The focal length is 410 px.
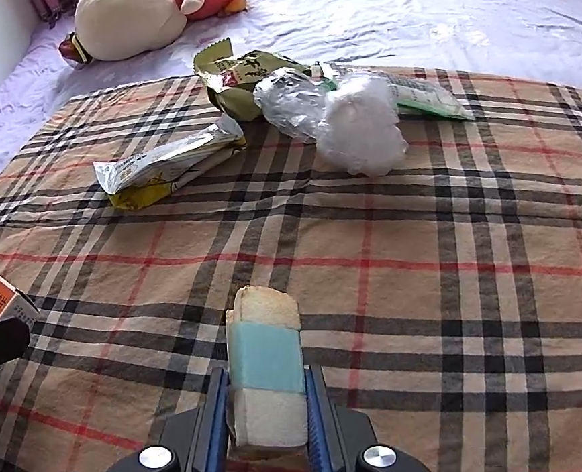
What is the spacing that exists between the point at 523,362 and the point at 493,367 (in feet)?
0.040

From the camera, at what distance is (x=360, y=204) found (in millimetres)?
190

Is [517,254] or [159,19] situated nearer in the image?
[517,254]

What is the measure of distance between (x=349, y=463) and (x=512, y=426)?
0.075 metres

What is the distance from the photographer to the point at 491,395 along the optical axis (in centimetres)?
12.2

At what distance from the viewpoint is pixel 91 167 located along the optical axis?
26.2 cm

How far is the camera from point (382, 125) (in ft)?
0.611

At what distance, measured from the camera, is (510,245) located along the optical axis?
162 mm

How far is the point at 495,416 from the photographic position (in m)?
0.117

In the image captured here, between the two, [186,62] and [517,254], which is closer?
[517,254]

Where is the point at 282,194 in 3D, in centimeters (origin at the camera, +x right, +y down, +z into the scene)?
(-0.4, -2.0, 20.4)

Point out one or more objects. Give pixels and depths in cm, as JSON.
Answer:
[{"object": "worn sponge", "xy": [262, 370], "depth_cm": 10.5}]

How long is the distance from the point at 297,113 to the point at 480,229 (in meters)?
0.105

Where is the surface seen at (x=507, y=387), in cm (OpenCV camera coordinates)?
(7.6, 5.1, 12.2)

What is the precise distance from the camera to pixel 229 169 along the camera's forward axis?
228mm

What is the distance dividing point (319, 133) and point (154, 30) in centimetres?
95.2

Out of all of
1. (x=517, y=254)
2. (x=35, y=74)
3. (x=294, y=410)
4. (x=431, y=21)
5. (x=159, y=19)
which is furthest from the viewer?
(x=35, y=74)

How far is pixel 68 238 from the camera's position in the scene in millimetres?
214
